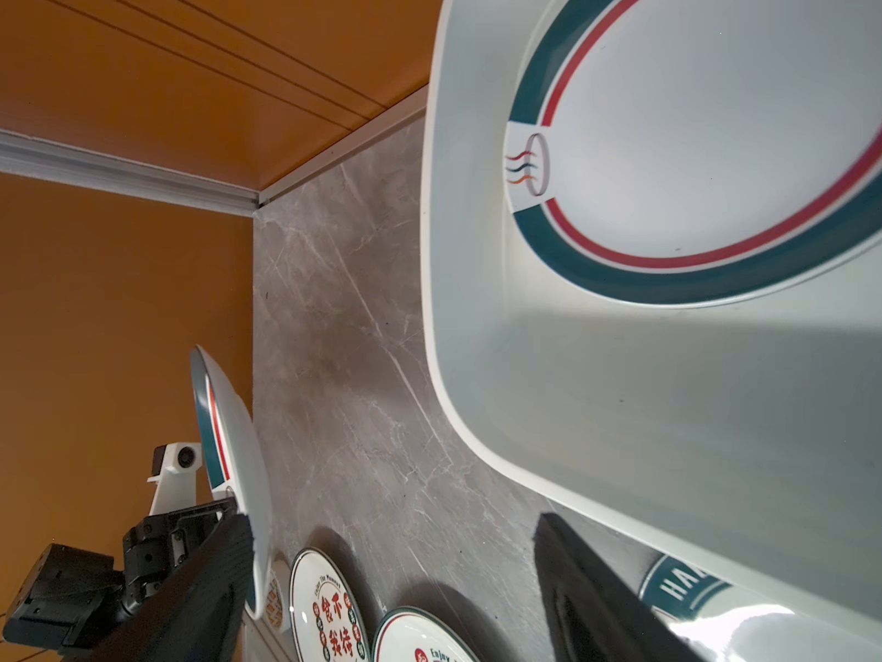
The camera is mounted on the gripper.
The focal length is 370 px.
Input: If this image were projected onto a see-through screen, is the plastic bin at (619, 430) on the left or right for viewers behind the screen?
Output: Left
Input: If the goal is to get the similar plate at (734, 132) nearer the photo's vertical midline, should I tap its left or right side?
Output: Right
